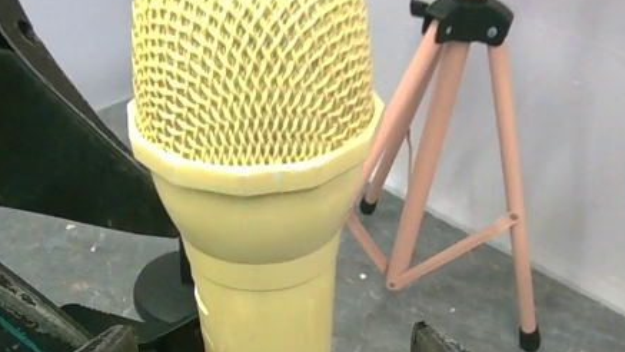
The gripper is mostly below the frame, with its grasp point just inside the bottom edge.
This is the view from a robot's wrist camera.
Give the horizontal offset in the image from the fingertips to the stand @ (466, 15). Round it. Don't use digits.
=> Right thirteen centimetres
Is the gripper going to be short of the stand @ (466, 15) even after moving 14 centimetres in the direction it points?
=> Yep
